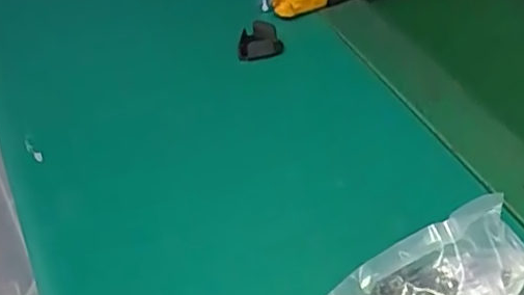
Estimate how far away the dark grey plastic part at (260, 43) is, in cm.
56.1
